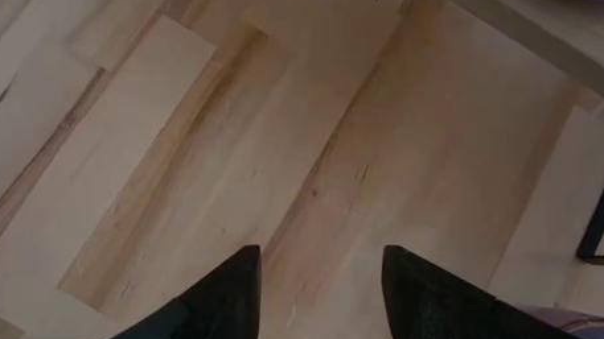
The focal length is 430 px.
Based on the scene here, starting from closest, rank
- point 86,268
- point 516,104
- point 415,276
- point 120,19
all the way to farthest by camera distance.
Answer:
point 415,276
point 86,268
point 120,19
point 516,104

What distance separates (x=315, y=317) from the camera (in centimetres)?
25.6

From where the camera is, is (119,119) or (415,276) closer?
(415,276)

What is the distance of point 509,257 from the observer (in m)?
0.28

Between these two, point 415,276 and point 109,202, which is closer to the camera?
point 415,276

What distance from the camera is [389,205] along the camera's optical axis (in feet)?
0.91

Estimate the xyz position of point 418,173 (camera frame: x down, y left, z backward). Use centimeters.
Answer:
(0.3, -7.7, -28.6)

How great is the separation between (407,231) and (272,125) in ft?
0.36

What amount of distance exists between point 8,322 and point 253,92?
0.640ft

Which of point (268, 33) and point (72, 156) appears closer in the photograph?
point (72, 156)

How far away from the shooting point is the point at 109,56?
26.6cm

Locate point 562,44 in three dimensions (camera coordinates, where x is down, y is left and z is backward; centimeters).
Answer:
(-4.4, -9.1, -15.4)

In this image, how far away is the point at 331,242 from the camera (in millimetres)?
267

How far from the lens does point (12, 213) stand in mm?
239

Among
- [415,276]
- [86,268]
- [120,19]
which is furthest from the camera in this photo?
[120,19]

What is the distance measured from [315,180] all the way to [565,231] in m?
0.18

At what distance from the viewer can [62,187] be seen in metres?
0.25

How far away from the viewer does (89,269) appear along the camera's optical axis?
240 millimetres

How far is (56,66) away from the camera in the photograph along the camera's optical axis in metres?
0.26

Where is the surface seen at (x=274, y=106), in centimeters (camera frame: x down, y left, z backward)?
(-4.0, 1.8, -27.8)

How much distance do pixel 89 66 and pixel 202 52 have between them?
70mm

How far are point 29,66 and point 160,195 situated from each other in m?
0.11

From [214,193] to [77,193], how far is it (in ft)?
0.26
